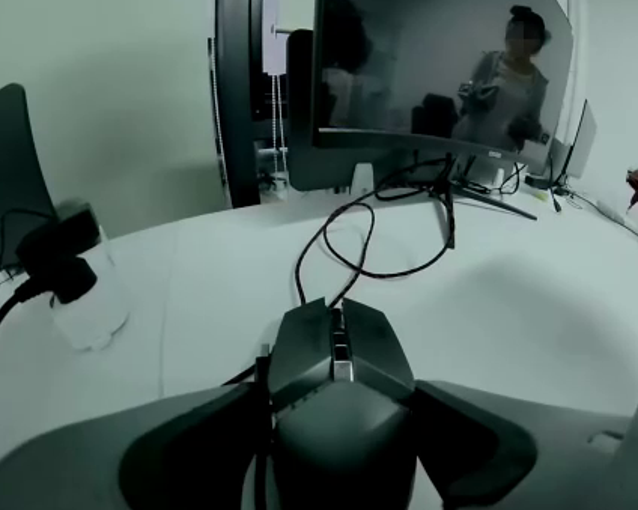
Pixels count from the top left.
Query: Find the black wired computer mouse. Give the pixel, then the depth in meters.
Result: (340, 420), 0.07 metres
